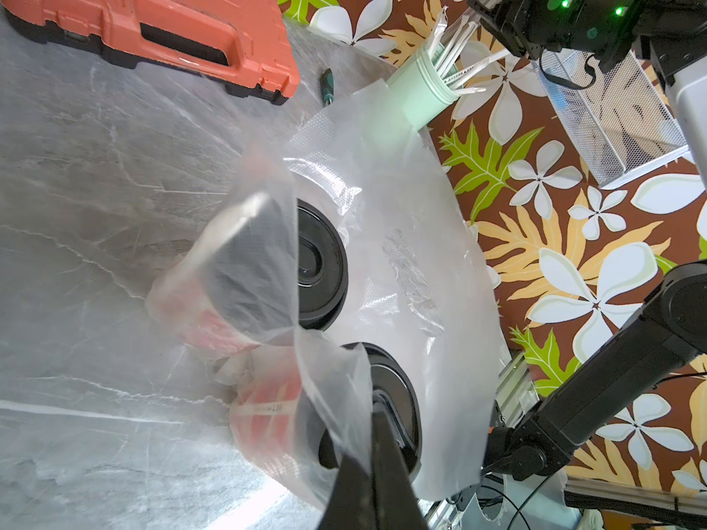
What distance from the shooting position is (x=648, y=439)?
56.3 cm

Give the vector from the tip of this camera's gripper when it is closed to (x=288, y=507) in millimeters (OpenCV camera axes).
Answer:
(-70, 178, 208)

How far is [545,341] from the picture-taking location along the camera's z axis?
674 mm

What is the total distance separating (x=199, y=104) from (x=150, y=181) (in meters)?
0.119

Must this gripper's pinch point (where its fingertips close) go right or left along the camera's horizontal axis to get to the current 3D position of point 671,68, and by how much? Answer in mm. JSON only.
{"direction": "right", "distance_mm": 289}

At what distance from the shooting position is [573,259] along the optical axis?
61.0 centimetres

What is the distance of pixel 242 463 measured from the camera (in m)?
0.291

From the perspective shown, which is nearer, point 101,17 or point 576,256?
point 101,17

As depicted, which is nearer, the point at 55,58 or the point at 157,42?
the point at 55,58

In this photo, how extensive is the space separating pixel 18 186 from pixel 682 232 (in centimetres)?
87.0

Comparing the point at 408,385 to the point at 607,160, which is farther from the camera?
the point at 607,160

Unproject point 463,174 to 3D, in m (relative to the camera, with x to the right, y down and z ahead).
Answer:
(0.290, -0.222, 0.763)

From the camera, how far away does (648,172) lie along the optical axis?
490 mm

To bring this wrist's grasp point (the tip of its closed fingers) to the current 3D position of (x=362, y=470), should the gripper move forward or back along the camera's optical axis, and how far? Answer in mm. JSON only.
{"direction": "back", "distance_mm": 25}

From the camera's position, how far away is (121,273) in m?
0.273

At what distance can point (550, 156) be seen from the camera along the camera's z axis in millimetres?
612

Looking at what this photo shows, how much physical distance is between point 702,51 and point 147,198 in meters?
0.524

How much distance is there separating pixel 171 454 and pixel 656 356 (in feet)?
1.518

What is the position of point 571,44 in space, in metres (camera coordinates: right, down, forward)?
(0.254, -0.240, 0.330)

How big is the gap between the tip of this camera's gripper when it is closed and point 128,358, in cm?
25.5

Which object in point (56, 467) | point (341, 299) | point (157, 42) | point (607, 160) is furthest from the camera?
point (607, 160)

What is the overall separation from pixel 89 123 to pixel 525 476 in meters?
0.631

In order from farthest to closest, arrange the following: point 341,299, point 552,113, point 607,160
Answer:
1. point 552,113
2. point 607,160
3. point 341,299

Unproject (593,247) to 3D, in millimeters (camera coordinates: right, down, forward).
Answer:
(492, -34, 581)

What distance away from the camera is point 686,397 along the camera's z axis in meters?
0.515

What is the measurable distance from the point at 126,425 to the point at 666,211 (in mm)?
805

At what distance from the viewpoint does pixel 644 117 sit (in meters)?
0.498
